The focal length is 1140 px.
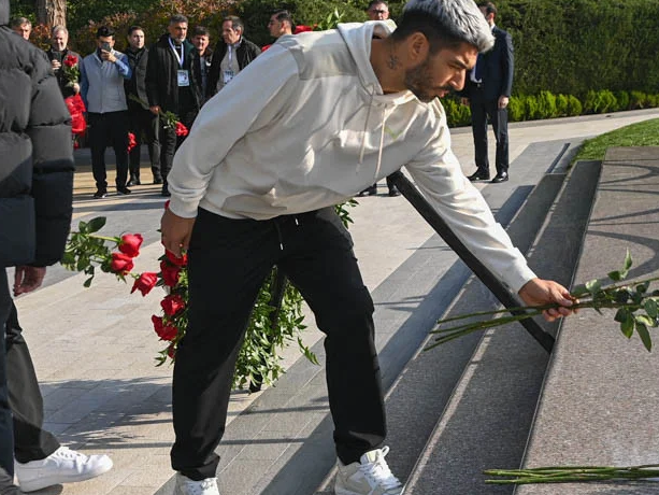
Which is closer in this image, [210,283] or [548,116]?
[210,283]

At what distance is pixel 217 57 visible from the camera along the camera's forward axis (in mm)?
11768

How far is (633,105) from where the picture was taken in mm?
22515

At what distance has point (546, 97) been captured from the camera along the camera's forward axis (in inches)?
828

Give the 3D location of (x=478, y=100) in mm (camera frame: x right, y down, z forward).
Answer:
(1586, -1557, 12043)

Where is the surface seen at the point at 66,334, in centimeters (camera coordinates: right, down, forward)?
(-151, 49, 663)

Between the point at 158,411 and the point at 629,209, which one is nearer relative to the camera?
the point at 158,411

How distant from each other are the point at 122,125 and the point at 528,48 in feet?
33.1

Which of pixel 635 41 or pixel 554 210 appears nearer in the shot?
pixel 554 210

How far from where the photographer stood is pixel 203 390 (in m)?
3.77

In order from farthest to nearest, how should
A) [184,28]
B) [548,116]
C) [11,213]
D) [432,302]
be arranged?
[548,116] > [184,28] > [432,302] > [11,213]

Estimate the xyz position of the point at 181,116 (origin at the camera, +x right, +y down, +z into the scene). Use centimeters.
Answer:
(-163, -144, 1255)

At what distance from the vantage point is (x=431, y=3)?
313 centimetres

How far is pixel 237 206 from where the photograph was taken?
3.57 m

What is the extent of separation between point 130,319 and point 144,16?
494 inches

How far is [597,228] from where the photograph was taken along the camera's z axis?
767cm

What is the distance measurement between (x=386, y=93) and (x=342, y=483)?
1.41 metres

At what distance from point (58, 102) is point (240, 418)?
195cm

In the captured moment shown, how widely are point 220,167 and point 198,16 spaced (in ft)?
48.6

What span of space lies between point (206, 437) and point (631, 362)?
180cm

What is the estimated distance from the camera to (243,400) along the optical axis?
537cm

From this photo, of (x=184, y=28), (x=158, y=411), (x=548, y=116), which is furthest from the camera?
(x=548, y=116)

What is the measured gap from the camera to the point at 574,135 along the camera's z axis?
18.0 meters
